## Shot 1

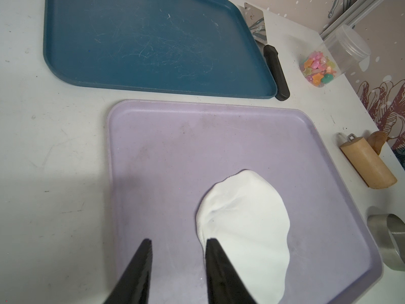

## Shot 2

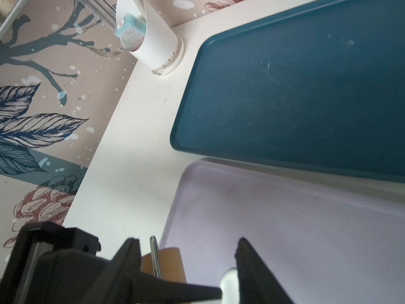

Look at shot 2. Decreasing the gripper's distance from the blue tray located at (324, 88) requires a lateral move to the right.
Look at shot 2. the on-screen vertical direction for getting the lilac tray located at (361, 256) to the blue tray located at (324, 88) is up
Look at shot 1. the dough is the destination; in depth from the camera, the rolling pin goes closer
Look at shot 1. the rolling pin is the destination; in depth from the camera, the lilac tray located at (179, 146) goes farther
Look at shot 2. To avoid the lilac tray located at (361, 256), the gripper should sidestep left.
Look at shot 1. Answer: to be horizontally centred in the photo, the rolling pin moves left.
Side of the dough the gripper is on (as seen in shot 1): left
